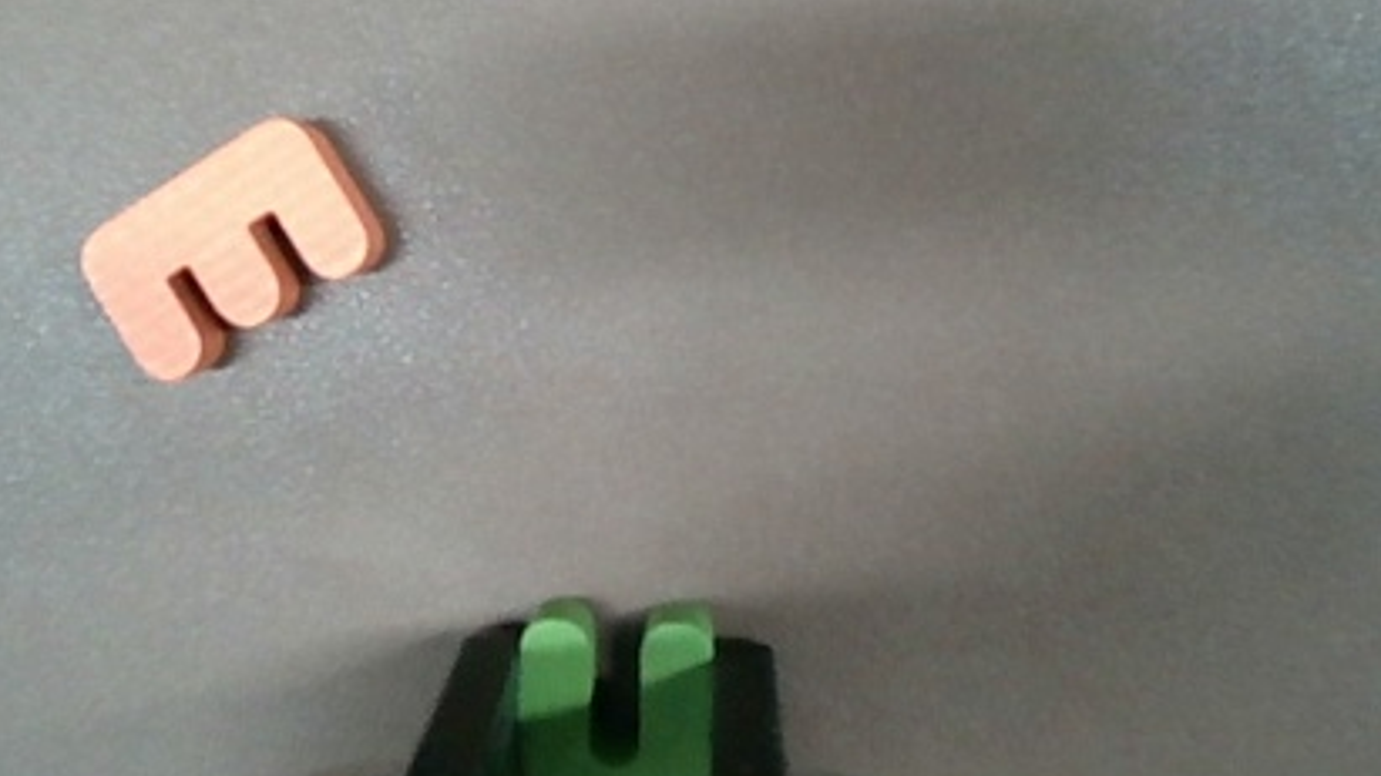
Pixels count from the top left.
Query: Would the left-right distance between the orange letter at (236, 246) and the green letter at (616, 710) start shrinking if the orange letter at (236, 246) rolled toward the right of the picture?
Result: yes
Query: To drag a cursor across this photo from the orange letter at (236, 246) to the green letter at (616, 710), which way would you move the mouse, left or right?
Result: right
